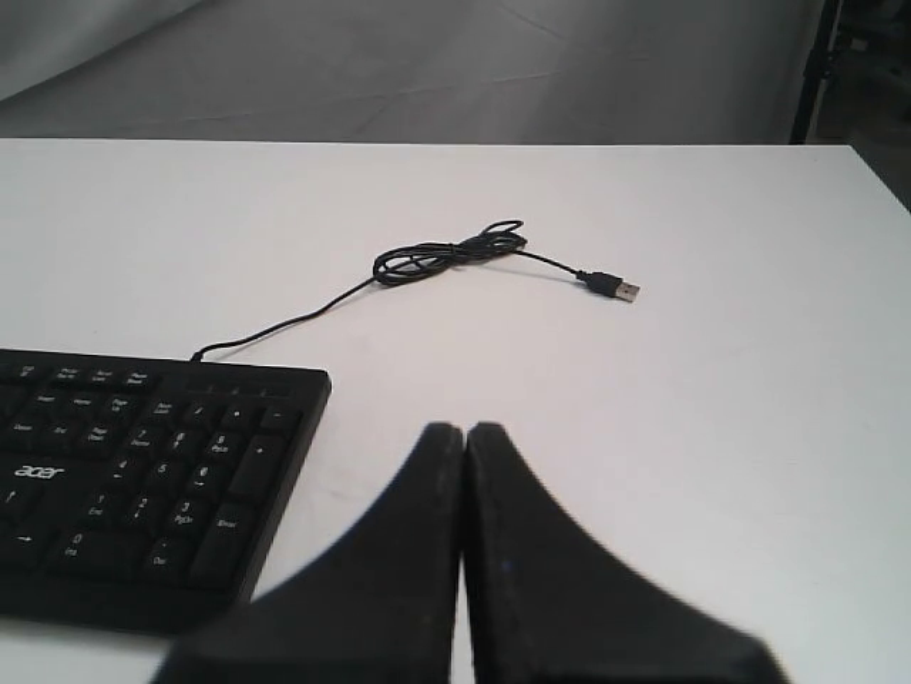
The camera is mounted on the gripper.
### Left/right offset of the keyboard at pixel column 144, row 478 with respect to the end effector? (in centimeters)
13.9 centimeters left

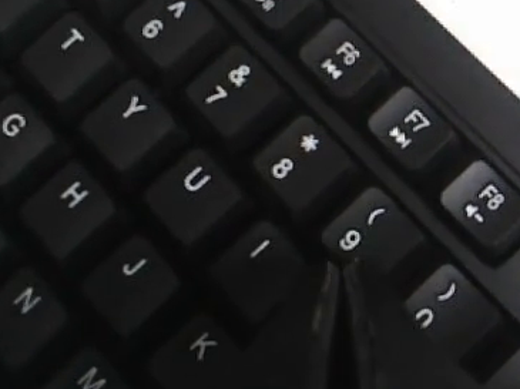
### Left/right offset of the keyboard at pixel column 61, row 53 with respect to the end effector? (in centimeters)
5.4 centimeters left

